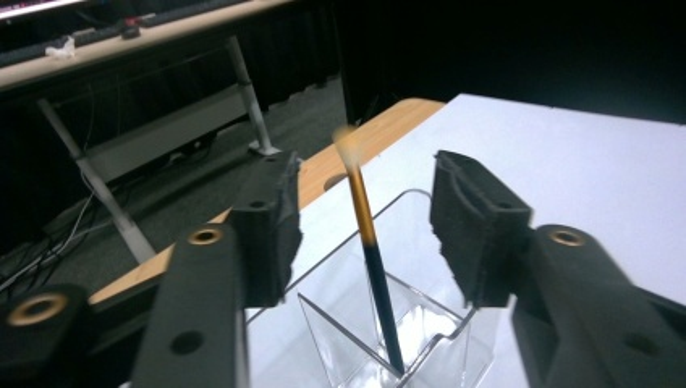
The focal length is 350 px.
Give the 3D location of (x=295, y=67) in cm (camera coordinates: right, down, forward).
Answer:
(-32.1, -85.2, 234.4)

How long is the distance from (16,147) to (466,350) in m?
1.781

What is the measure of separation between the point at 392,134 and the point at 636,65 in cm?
47.6

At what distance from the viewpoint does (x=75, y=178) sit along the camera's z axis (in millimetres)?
1562

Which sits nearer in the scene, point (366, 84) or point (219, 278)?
point (219, 278)

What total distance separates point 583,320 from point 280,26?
239.4 centimetres

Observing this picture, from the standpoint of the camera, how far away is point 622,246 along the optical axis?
0.877 feet

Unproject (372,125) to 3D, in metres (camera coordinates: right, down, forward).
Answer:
(0.045, -0.106, 0.537)

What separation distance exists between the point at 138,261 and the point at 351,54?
1.140 metres

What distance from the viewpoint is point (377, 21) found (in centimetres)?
118.1

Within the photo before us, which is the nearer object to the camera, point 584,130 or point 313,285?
point 313,285

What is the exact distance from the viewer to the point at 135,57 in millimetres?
858

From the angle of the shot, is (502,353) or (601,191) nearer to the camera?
(502,353)

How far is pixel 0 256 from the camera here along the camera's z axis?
1.474m

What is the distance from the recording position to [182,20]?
1182 millimetres

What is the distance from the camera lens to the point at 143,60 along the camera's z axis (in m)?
0.871

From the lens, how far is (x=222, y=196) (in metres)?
1.628
